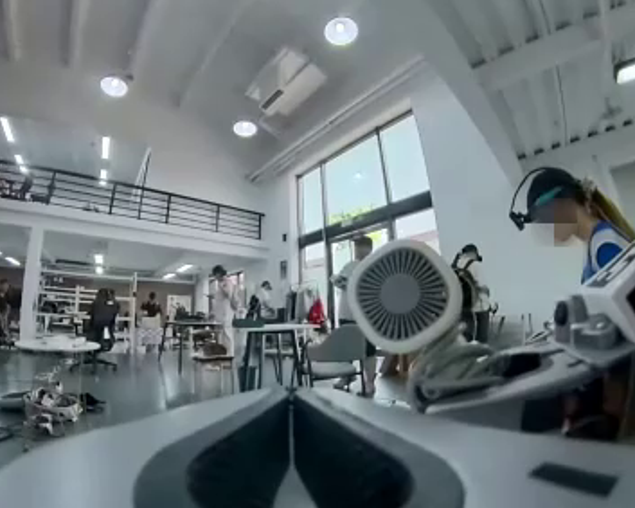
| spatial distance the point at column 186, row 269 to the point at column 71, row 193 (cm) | 316 |
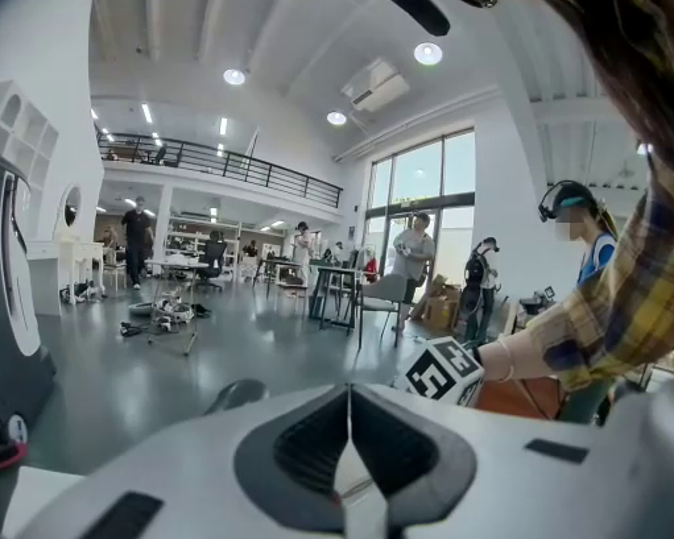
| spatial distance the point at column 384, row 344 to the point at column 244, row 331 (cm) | 145 |
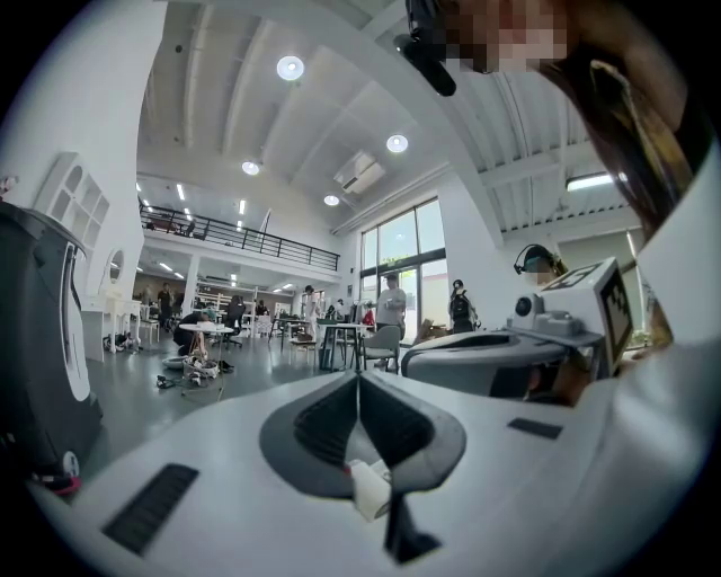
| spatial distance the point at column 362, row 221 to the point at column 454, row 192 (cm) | 327 |
